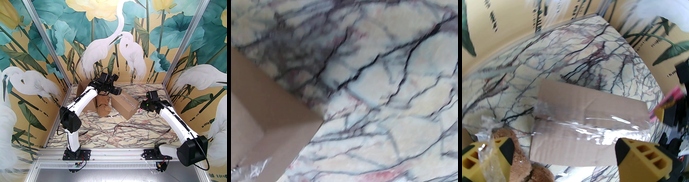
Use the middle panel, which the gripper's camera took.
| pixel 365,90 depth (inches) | 10.1 |
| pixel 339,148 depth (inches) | 9.9 |
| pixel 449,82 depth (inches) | 9.5 |
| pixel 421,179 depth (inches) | 9.1 |
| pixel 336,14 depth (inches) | 10.8 |
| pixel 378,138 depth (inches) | 9.7 |
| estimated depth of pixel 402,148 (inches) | 9.5 |
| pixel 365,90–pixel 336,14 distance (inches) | 5.1 |
